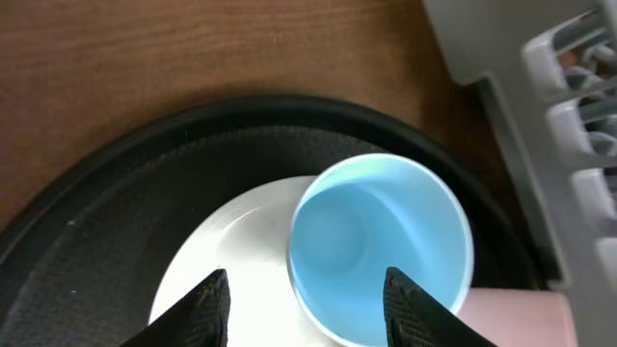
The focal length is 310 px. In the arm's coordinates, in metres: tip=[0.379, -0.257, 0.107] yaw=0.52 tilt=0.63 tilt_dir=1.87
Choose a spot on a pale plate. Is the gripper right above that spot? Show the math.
Pale plate: pixel (236, 242)
Spot straight below the gripper: (280, 253)
Gap right in the image ~ -0.027 m
Gap up in the image ~ 0.006 m
Image right, in the arm's axes = (cos(yaw), sin(yaw)) = (cos(0.52), sin(0.52)) = (0.868, 0.497)
Image up, in the arm's axes = (-sin(yaw), cos(yaw)) = (-0.497, 0.868)
Move = gap right * image right + gap up * image up = -0.027 * (0.868, 0.497) + 0.006 * (-0.497, 0.868) = (-0.026, -0.008) m
Target = tip + move = (0.379, -0.257) + (-0.026, -0.008) = (0.353, -0.265) m
Distance to move = sqrt((-0.026)**2 + (-0.008)**2) = 0.027 m
Lined up (within 0.02 m)? 0.027 >= 0.02, so no
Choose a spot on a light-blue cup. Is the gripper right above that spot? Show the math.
Light-blue cup: pixel (380, 218)
Spot straight below the gripper: (280, 253)
Gap right in the image ~ 0.060 m
Gap up in the image ~ 0.022 m
Image right, in the arm's axes = (cos(yaw), sin(yaw)) = (cos(0.52), sin(0.52)) = (0.868, 0.497)
Image up, in the arm's axes = (-sin(yaw), cos(yaw)) = (-0.497, 0.868)
Move = gap right * image right + gap up * image up = 0.060 * (0.868, 0.497) + 0.022 * (-0.497, 0.868) = (0.041, 0.049) m
Target = tip + move = (0.379, -0.257) + (0.041, 0.049) = (0.420, -0.208) m
Distance to move = sqrt(0.041**2 + 0.049**2) = 0.064 m
Lined up (within 0.02 m)? 0.064 >= 0.02, so no
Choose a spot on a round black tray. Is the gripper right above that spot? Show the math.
Round black tray: pixel (91, 244)
Spot straight below the gripper: (280, 253)
Gap right in the image ~ -0.113 m
Gap up in the image ~ 0.005 m
Image right, in the arm's axes = (cos(yaw), sin(yaw)) = (cos(0.52), sin(0.52)) = (0.868, 0.497)
Image up, in the arm's axes = (-sin(yaw), cos(yaw)) = (-0.497, 0.868)
Move = gap right * image right + gap up * image up = -0.113 * (0.868, 0.497) + 0.005 * (-0.497, 0.868) = (-0.101, -0.052) m
Target = tip + move = (0.379, -0.257) + (-0.101, -0.052) = (0.278, -0.309) m
Distance to move = sqrt((-0.101)**2 + (-0.052)**2) = 0.114 m
Lined up (within 0.02 m)? 0.114 >= 0.02, so no
